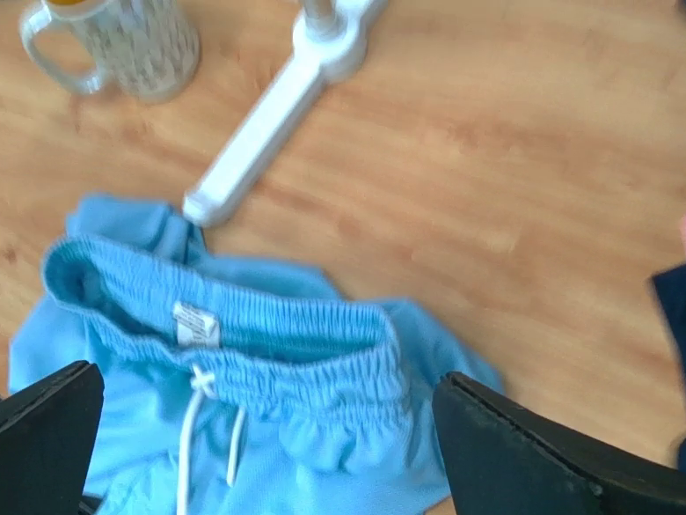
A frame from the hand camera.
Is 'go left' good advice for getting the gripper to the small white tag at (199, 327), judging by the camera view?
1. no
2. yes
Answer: 2
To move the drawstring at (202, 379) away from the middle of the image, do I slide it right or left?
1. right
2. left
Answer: 2
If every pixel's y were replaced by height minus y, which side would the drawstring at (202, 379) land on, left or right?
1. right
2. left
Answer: 2
